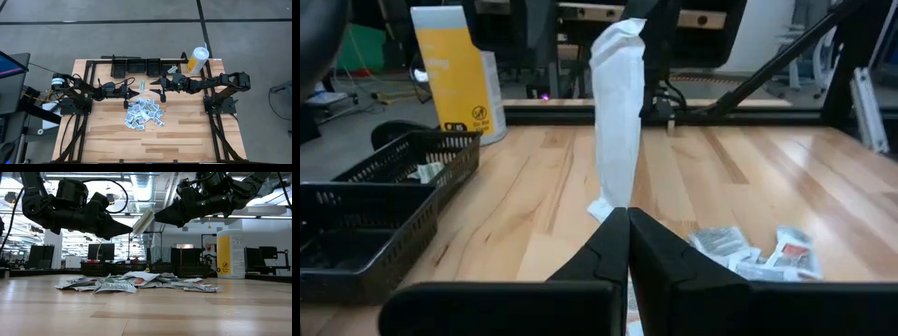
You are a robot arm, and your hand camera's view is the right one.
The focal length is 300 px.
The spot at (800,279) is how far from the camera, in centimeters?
25.1 cm.
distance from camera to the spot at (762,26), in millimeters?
3749 mm.
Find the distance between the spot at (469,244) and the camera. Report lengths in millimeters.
305 mm.
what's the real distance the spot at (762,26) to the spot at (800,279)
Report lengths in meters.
4.393 m.
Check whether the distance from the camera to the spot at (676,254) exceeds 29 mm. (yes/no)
Yes.
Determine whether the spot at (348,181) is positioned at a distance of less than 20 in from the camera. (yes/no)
Yes.
